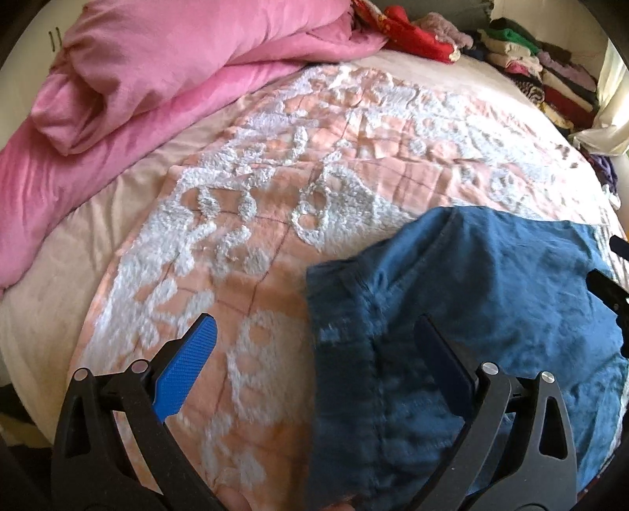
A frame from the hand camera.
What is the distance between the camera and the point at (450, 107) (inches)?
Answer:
12.1 inches
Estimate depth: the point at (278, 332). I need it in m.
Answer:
0.144 meters
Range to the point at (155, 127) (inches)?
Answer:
9.5 inches
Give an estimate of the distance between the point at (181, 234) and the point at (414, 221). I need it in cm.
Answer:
18.1 centimeters
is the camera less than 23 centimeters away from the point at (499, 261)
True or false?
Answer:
true
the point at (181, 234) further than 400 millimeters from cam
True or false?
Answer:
false
